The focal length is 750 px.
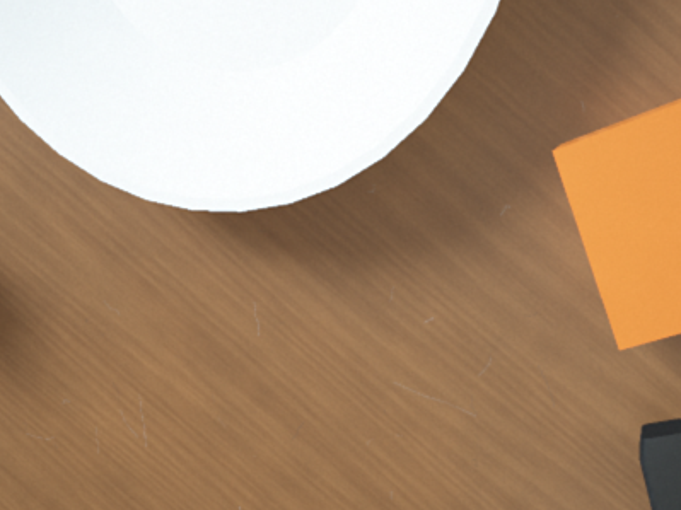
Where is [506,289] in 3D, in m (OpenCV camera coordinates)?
(0.044, 0.009, 0.195)

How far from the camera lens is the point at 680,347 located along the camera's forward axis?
18.2cm

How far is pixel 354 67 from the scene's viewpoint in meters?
0.188

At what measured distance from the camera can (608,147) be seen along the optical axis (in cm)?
15.4

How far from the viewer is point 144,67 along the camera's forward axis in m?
0.211

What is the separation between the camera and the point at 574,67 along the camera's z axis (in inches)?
7.06

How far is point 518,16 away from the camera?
18.2 cm

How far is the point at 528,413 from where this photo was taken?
199mm

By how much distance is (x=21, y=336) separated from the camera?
0.253 meters
